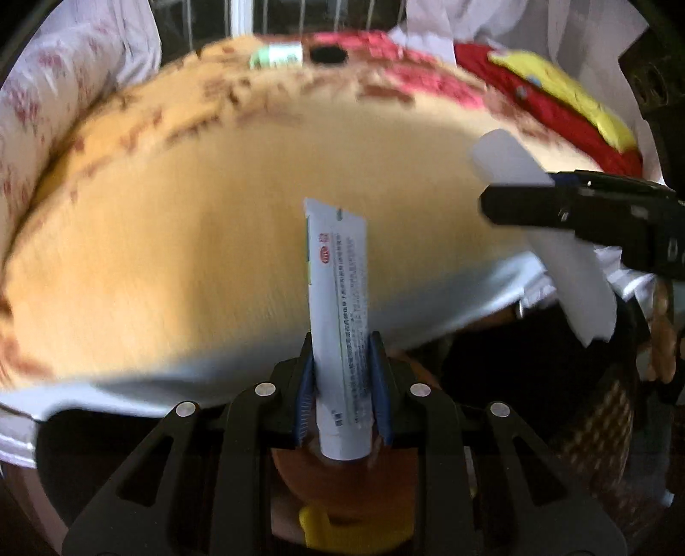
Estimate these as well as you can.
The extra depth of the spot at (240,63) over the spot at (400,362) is twenty-five centimetres.
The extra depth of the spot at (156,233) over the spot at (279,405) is five centimetres.
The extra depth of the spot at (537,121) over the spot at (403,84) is six centimetres.
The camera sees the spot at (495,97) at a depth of forty-two centimetres.
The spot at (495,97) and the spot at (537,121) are eleven centimetres apart.
